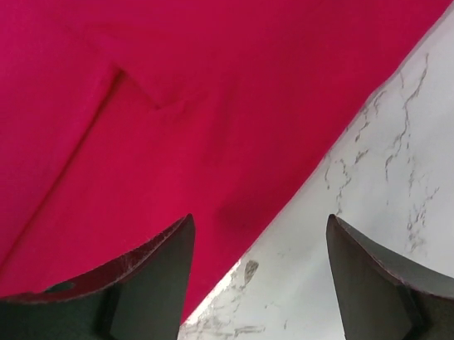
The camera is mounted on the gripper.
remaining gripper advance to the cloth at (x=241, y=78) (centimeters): 7.2
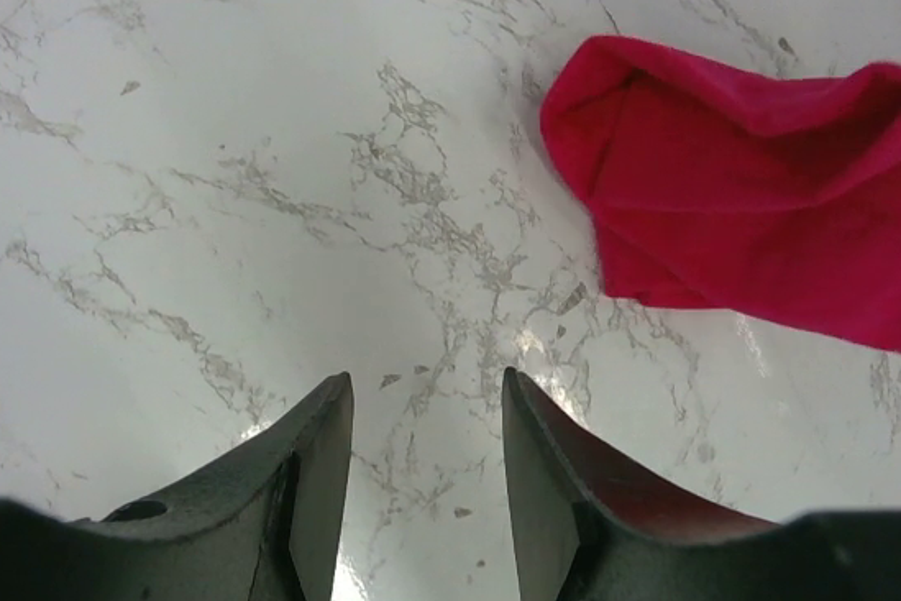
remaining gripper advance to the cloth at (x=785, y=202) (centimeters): 13.4
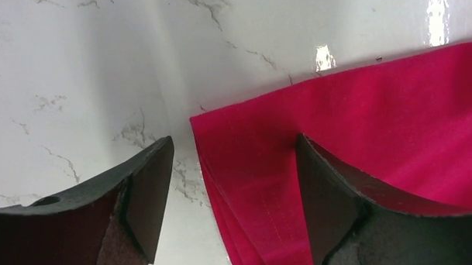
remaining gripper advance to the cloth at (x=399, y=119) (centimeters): 1.0
